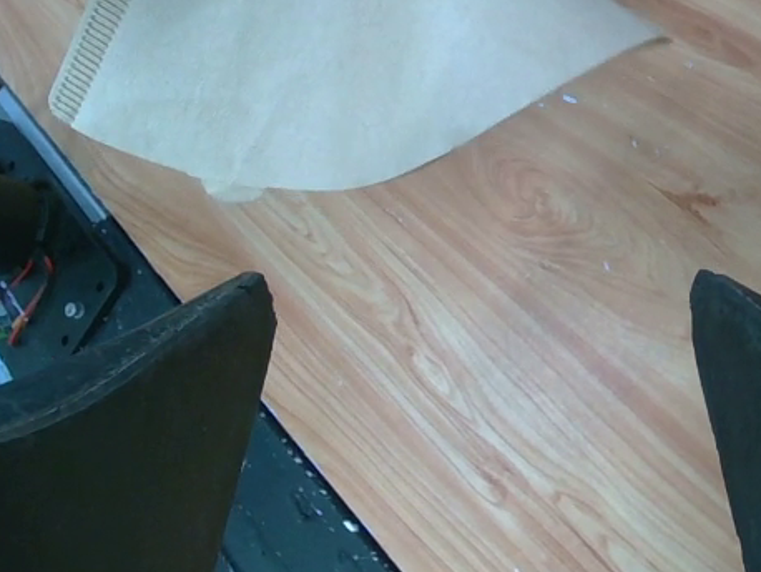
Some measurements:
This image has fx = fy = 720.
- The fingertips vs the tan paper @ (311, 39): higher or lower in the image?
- lower
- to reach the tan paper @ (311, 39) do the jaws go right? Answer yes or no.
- no
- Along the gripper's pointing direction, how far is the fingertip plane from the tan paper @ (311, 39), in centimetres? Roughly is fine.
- 5 centimetres
